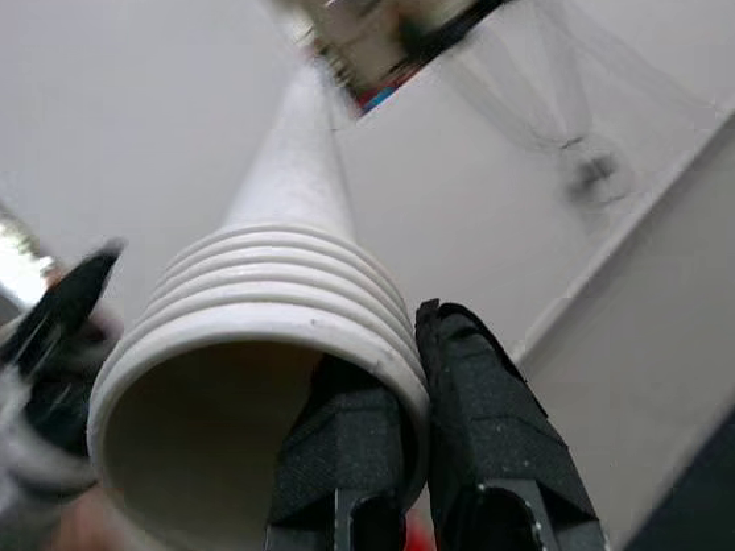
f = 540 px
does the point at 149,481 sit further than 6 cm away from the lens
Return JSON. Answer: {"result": true}
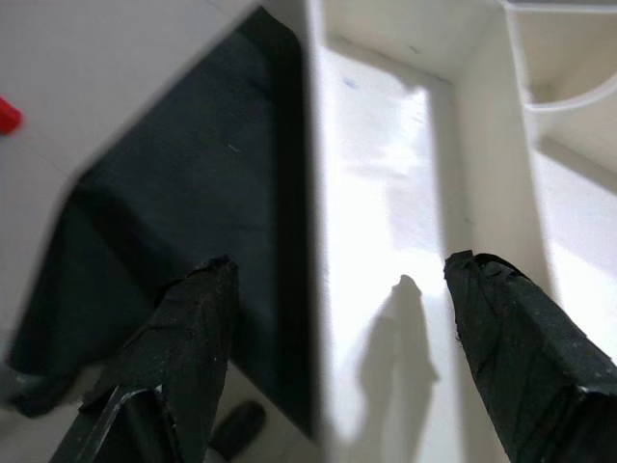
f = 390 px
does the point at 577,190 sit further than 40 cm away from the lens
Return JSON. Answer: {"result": false}
